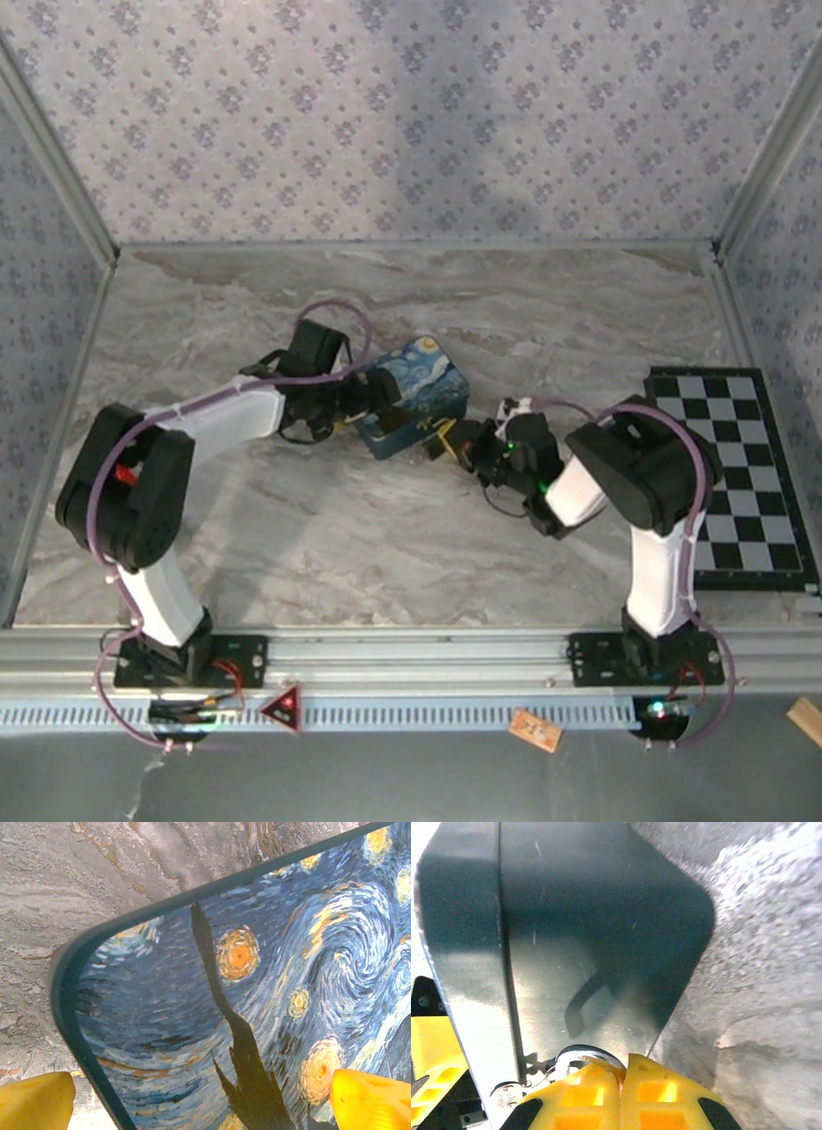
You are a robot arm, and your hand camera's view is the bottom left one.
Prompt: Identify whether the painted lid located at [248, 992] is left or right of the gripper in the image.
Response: right

